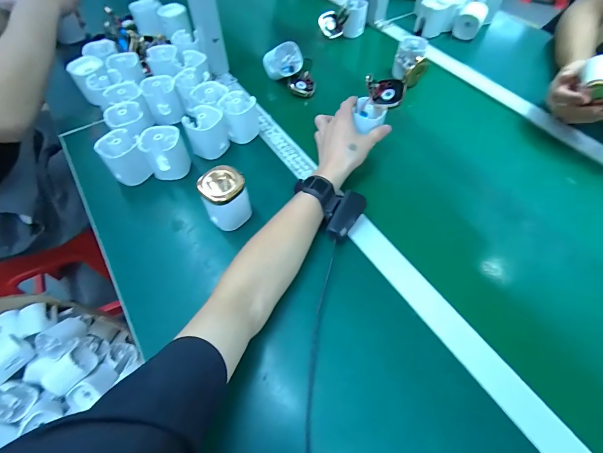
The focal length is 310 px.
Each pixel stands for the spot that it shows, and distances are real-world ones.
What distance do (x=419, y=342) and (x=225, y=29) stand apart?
3.634 ft

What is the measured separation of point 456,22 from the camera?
28.26 inches

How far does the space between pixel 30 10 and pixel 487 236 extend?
2.915 ft

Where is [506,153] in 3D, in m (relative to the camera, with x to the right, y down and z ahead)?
(0.368, -0.130, 0.556)

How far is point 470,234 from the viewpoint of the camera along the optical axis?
0.535 m

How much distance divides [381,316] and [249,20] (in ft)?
3.625

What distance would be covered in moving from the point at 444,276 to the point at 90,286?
1.220 meters

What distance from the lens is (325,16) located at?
72.3cm

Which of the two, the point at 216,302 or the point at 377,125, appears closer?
the point at 216,302

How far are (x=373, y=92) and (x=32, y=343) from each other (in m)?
0.779

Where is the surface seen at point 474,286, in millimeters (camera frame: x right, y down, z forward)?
(284, 99, 509)

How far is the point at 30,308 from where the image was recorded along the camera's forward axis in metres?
0.615

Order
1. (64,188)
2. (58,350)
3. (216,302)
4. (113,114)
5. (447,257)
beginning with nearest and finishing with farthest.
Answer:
(216,302) < (113,114) < (447,257) < (58,350) < (64,188)

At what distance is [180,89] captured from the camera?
1.769 ft

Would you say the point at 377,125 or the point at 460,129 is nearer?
the point at 377,125

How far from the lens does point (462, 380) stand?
346mm

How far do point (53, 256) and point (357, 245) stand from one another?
28.69 inches

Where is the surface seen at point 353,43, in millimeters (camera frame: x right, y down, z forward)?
(129, -455, 772)

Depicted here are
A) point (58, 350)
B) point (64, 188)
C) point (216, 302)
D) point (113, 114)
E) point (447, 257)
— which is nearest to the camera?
point (216, 302)

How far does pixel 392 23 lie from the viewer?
30.03 inches

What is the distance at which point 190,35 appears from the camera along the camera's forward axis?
618 millimetres

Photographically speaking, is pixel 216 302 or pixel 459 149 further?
pixel 459 149

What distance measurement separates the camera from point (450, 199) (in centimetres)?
55.7
